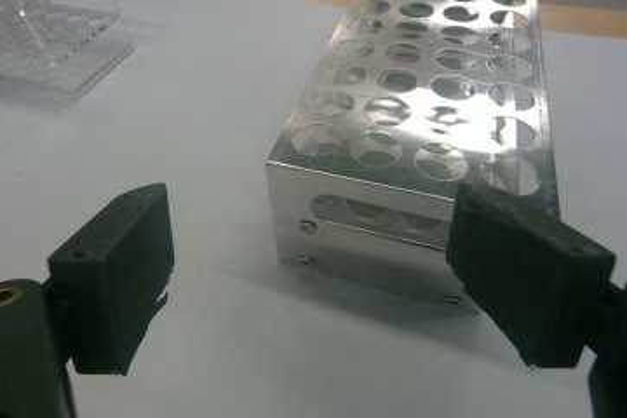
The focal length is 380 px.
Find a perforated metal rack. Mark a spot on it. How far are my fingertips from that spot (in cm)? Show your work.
Where the fingertips would meet: pixel (313, 231), depth ≈ 11.2 cm
Perforated metal rack: pixel (420, 114), depth ≈ 15.7 cm
Ahead = object depth - fingertip depth = 15.7 - 11.2 = 4.5 cm
Right of the fingertips ≈ 4.8 cm
Down from the fingertips ≈ -4.6 cm
Straight-line distance = √(ahead² + right² + down²) = √(4.5² + 4.8² + (-4.6)²) = 8.0 cm
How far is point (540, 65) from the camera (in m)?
0.17
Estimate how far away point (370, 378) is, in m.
0.16
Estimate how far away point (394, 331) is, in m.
0.17
